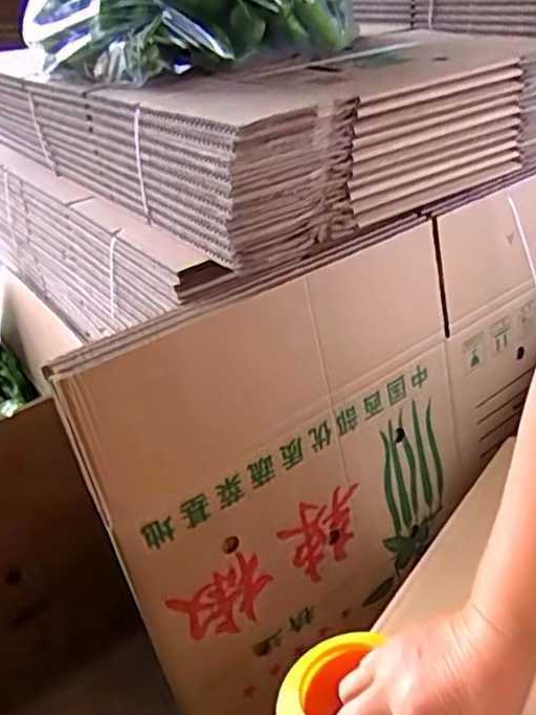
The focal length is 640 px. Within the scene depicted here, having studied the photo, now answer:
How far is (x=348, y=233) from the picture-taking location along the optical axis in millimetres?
751

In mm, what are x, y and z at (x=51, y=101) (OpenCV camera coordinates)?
(-298, -355, 902)

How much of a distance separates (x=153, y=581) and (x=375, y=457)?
326mm

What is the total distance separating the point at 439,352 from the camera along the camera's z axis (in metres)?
0.89

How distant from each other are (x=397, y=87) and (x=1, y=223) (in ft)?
2.54

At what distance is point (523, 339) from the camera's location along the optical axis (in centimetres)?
99.6

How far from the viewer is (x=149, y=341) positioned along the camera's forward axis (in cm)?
64.7

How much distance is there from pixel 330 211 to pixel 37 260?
56.6 cm

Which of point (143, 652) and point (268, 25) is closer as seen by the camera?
point (268, 25)

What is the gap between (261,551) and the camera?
2.600 feet

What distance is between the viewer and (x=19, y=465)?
0.90 meters

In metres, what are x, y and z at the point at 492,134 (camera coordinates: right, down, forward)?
(0.303, -0.301, 0.844)

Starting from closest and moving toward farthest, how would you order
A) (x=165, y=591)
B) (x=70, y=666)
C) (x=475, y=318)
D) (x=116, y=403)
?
(x=116, y=403) → (x=165, y=591) → (x=475, y=318) → (x=70, y=666)

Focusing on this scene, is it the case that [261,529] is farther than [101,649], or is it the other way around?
[101,649]

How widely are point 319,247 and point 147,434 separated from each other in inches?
11.08

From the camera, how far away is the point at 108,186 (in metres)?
0.88

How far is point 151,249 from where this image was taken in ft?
2.48

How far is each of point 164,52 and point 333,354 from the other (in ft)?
1.33

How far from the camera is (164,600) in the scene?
0.73 meters

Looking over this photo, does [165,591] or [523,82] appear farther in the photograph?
[523,82]

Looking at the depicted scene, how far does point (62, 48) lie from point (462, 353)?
0.66 meters

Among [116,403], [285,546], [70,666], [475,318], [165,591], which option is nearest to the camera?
[116,403]

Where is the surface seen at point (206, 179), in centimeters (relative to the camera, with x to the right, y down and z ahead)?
(-6.2, -18.2, 65.7)
